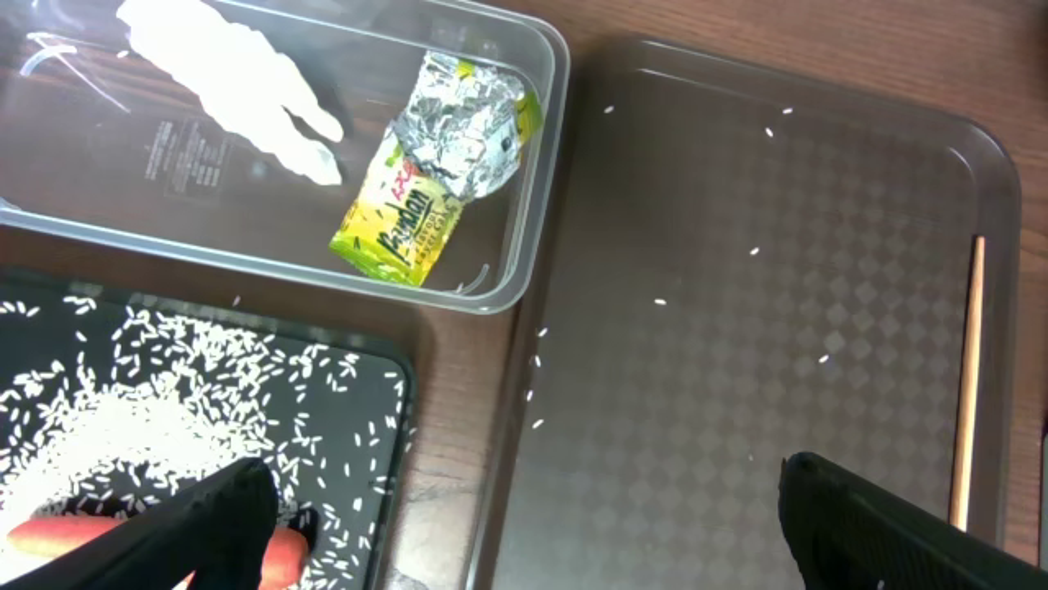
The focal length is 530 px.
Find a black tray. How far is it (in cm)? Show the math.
Location: (744, 313)
Edges: (525, 307), (1007, 398)
Size in the image = √((1007 - 525)² + (398 - 307)²) = 491 px
Physical size ≈ 30.5 cm
Distance = focal length · physical size / size in the image = 530 · 30.5 / 491 = 32.9 cm
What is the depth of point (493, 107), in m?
0.251
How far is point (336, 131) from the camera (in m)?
0.297
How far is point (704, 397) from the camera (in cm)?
31.0
